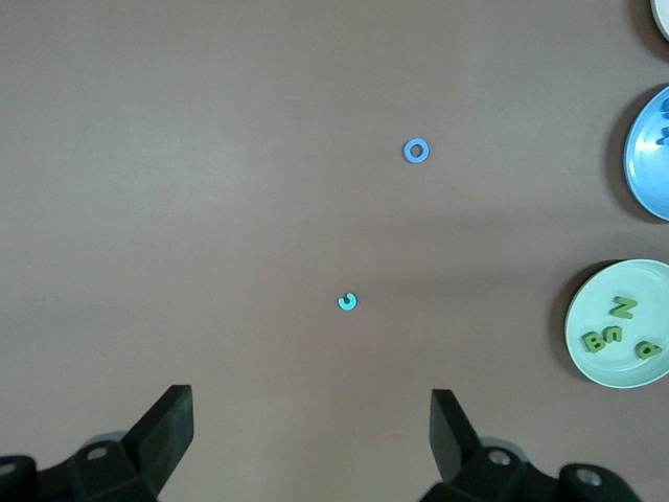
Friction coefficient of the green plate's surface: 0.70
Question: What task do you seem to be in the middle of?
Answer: sorting letters onto plates by colour

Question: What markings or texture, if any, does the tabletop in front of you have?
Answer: plain, with no bold pattern

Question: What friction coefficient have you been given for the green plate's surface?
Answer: 0.70

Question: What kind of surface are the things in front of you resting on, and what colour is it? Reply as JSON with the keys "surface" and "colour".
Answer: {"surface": "flat tabletop", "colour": "greyish brown"}

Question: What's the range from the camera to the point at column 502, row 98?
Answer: Depth: 21.9 inches.

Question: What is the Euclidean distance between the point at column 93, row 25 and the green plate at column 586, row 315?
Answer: roughly 31.3 inches

